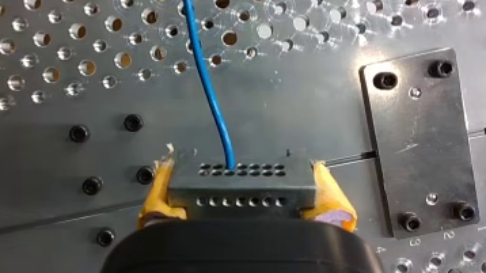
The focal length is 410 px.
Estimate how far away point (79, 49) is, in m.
0.224
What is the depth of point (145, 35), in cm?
22.4
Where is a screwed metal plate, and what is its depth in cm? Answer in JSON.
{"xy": [416, 114], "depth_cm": 22.5}
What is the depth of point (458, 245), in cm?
23.8
